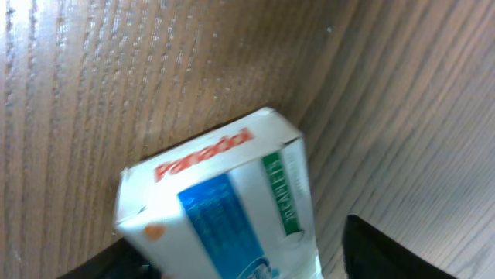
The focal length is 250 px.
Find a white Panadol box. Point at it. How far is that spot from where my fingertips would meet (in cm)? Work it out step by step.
Where the fingertips would meet: pixel (246, 229), depth ≈ 9.5 cm
White Panadol box: pixel (213, 210), depth ≈ 6.5 cm
Forward = object depth − fingertip depth = 6.5 − 9.5 = -3.0 cm
Right of the fingertips ≈ -0.8 cm
Down from the fingertips ≈ -1.5 cm
Total distance = √(forward² + right² + down²) = √((-3.0)² + (-0.8)² + (-1.5)²) = 3.4 cm
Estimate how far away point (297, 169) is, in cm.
7.0
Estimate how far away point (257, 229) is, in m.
0.073
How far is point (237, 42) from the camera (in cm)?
7.9
